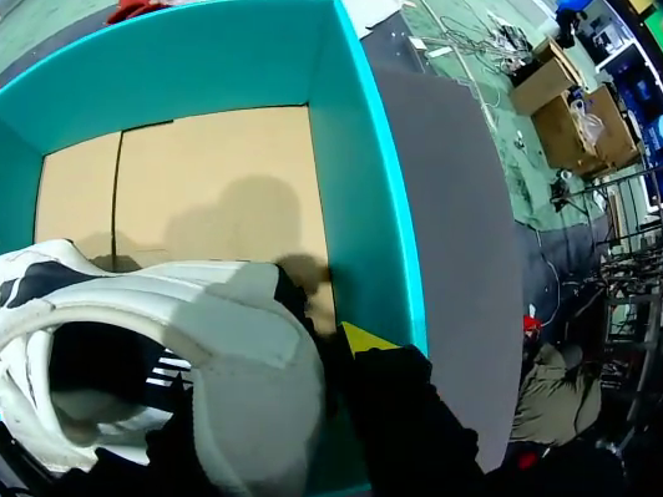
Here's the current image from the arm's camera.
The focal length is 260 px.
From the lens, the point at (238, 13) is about 118 millimetres away.
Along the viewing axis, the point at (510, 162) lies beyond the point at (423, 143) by 1058 millimetres.
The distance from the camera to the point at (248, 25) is 131 millimetres.
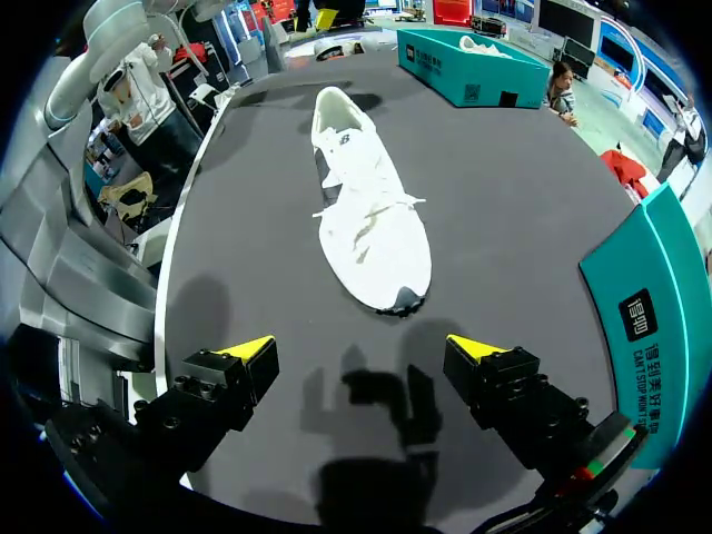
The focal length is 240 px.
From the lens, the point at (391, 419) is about 188 millimetres away.
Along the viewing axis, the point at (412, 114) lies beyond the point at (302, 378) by 194 millimetres.
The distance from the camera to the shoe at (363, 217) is 205 millimetres.
